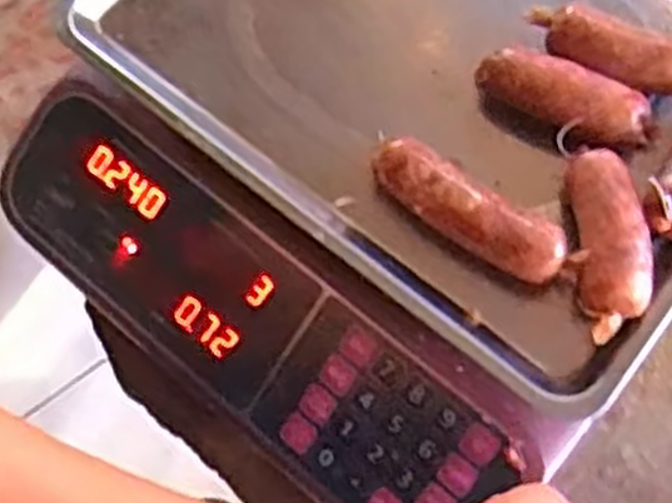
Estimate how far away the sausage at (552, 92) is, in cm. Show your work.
Edges: (481, 61), (647, 135)
True size ≈ 8.4 cm
Apparent size = √((647 − 481)² + (135 − 61)²) = 182 px
Focal length ≈ 950 px
Distance = focal length × true size / apparent size = 950 × 8.4 / 182 = 43.8 cm
